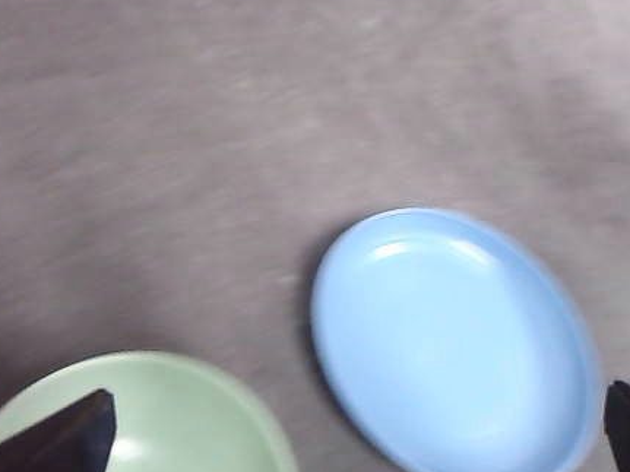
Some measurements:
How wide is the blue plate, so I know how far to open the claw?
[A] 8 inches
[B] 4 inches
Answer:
A
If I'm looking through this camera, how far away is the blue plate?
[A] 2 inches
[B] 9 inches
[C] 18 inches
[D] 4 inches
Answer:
C
